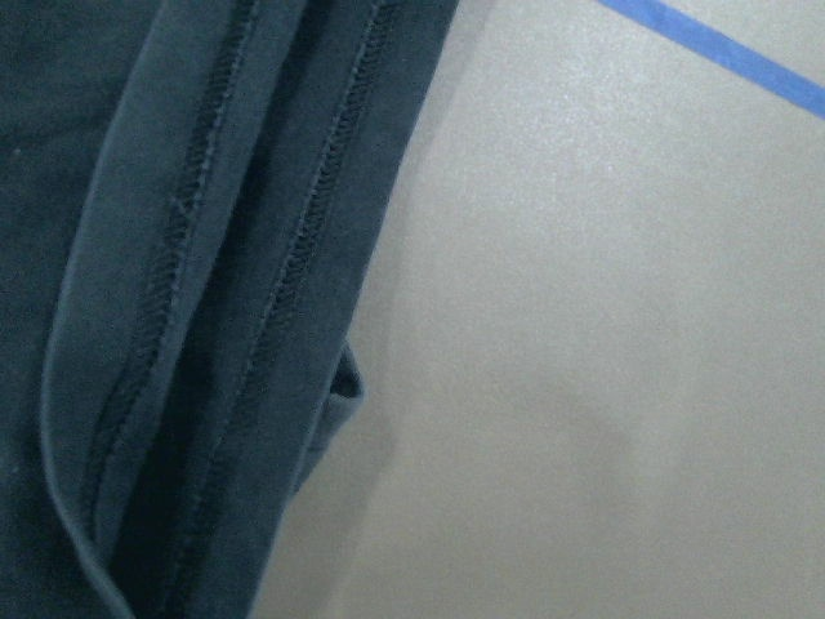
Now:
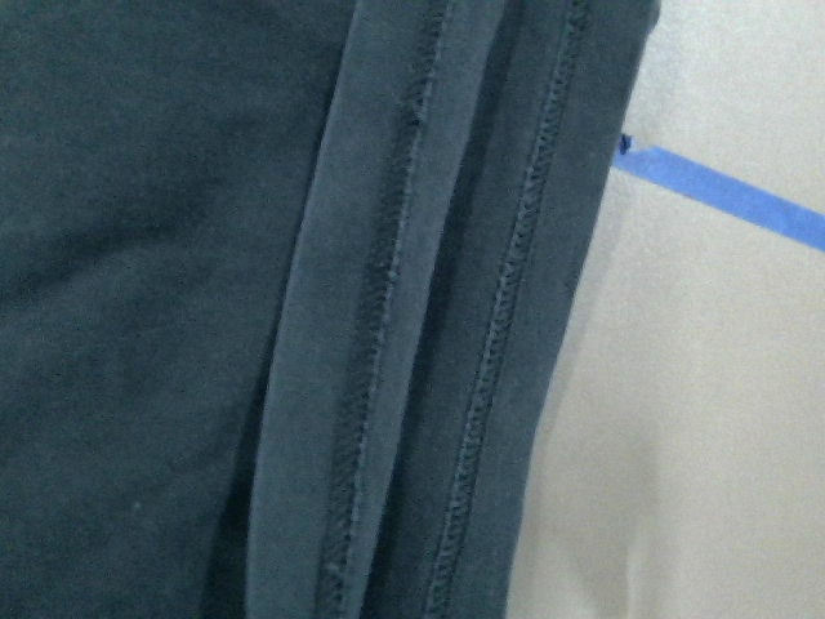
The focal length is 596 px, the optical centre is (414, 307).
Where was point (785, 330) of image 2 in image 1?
[645, 112]
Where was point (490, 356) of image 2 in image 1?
[354, 70]
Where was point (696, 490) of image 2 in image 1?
[551, 241]
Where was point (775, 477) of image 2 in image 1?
[628, 241]
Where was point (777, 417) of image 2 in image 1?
[633, 187]
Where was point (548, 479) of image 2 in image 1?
[410, 209]
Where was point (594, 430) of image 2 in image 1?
[457, 172]
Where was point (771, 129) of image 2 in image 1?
out of view
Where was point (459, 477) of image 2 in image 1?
[316, 169]
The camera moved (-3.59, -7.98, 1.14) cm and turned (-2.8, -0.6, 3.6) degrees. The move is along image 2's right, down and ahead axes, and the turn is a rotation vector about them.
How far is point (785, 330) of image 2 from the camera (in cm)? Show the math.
In image 1: (645, 112)
Lens distortion: small
Corrected for the turn = (645, 112) rotated by (2.8, 0.6, -3.6) degrees = (643, 64)
Parallax in y = 64 - 330 = -266 px
Pixels from centre = 64 - 307 = -243 px
Depth = (focal length * move down - pixels from centre * move ahead) / parallax = (596 * (-7.98) - (-243) * 1.14) / (-266) = (-4756.08 - (-277.02)) / (-266) = -4479.06 / (-266) = 16.8 cm
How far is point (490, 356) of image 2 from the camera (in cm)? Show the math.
In image 1: (354, 70)
Lens distortion: small
Corrected for the turn = (354, 70) rotated by (2.8, 0.6, -3.6) degrees = (343, 40)
Parallax in y = 40 - 356 = -316 px
Pixels from centre = 40 - 307 = -267 px
Depth = (focal length * move down - pixels from centre * move ahead) / parallax = (596 * (-7.98) - (-267) * 1.14) / (-316) = (-4756.08 - (-304.38)) / (-316) = -4451.7 / (-316) = 14.1 cm
